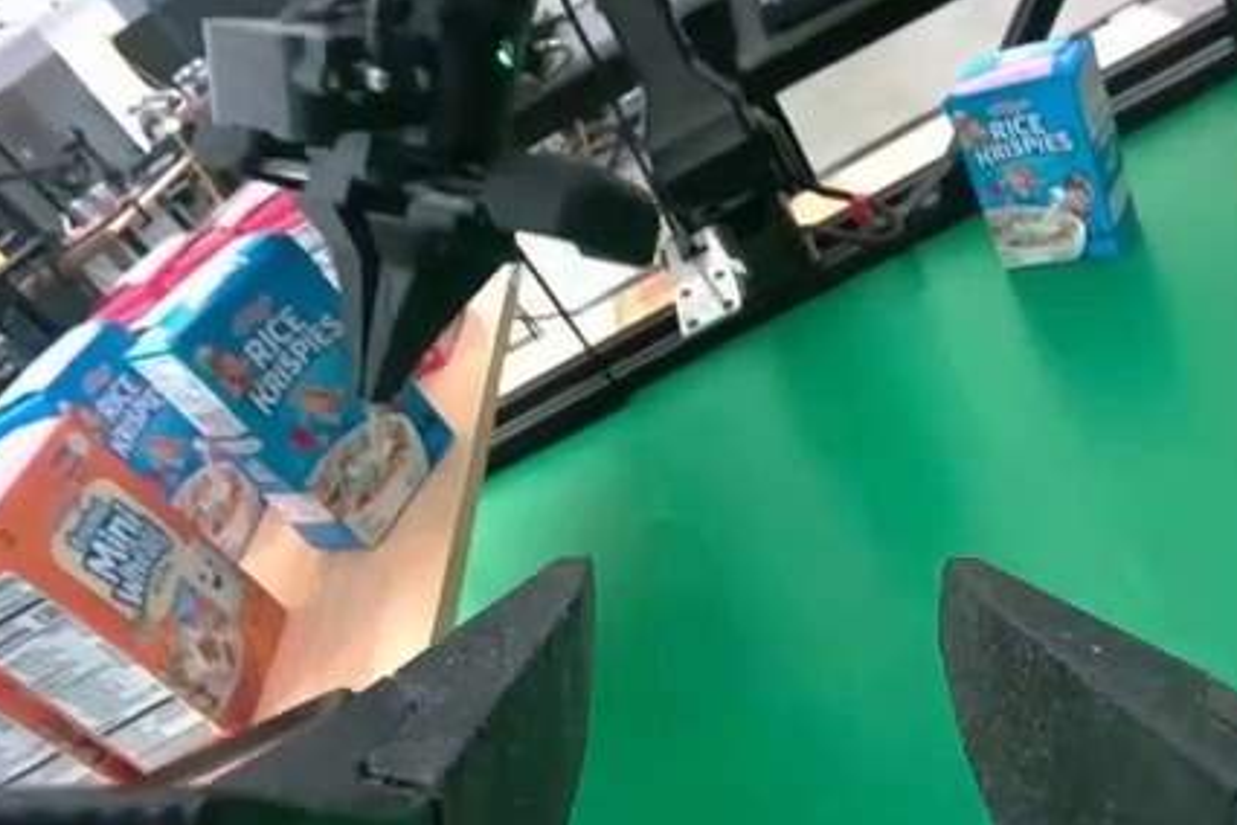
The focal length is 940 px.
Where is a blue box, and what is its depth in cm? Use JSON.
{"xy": [242, 352], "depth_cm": 37.3}
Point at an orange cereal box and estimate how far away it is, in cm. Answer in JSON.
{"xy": [59, 579], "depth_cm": 30.9}
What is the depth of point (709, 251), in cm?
77.0
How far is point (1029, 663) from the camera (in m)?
0.08
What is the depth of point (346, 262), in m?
0.35
